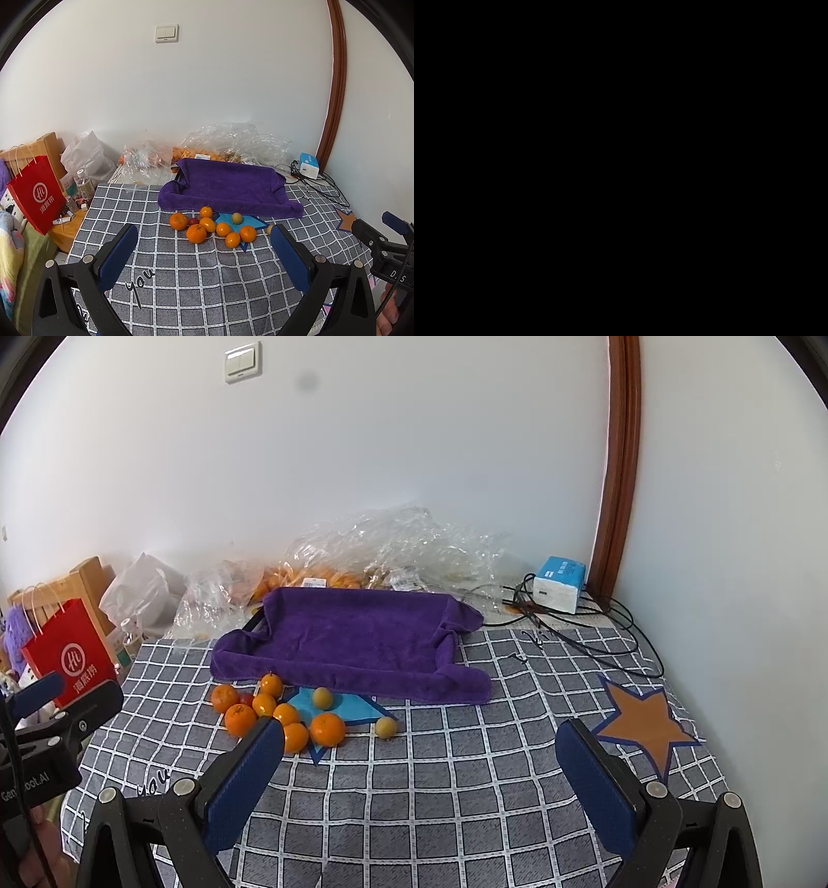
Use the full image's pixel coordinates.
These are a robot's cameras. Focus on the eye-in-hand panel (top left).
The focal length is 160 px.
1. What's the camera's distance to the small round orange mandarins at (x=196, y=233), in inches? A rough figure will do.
12 inches.
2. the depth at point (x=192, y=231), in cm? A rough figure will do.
31 centimetres.
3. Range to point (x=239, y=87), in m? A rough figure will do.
0.55 metres.
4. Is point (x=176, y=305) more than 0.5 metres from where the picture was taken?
No.
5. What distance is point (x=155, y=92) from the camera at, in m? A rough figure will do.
0.54 metres.
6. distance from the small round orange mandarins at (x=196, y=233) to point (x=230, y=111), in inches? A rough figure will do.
20 inches.
